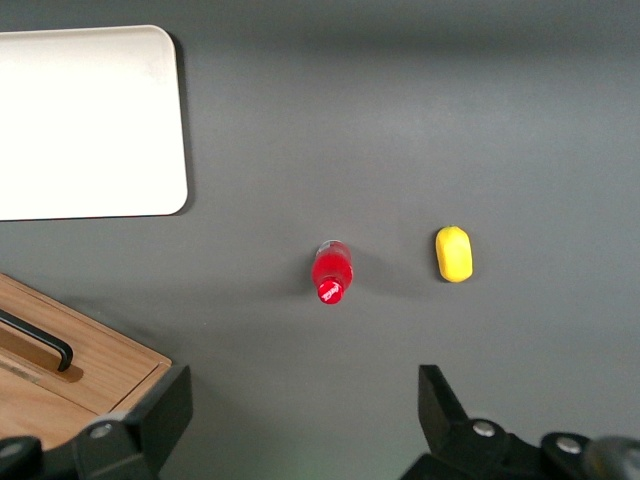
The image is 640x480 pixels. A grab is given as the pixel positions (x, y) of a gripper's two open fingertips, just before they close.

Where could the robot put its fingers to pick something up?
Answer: [[309, 277], [353, 279]]

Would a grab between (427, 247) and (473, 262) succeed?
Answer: Yes

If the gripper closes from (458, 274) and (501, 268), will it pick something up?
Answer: No

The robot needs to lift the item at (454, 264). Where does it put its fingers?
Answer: [[429, 255], [471, 249]]

